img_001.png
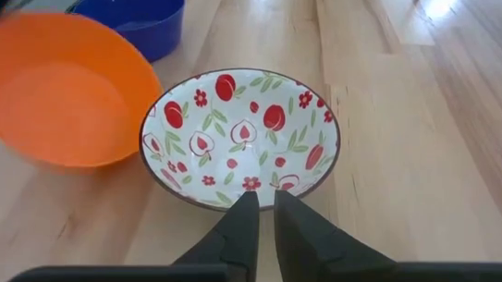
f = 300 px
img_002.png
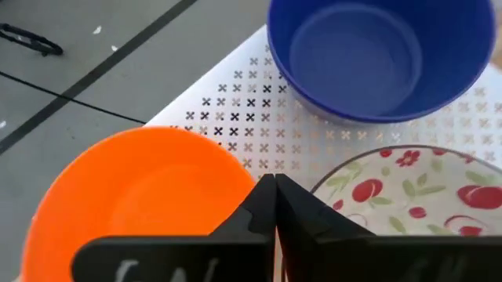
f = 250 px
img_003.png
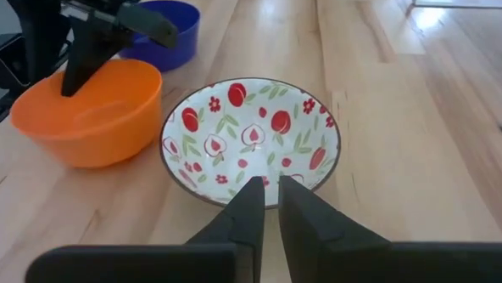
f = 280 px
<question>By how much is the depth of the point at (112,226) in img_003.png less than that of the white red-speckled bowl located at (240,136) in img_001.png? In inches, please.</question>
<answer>1.3 inches.</answer>
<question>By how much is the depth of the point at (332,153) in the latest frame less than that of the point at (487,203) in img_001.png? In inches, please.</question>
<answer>1.5 inches.</answer>
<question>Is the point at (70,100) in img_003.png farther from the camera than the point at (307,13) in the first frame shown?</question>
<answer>No.</answer>
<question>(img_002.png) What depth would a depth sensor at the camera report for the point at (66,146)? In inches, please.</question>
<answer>Approximately 46.1 inches.</answer>
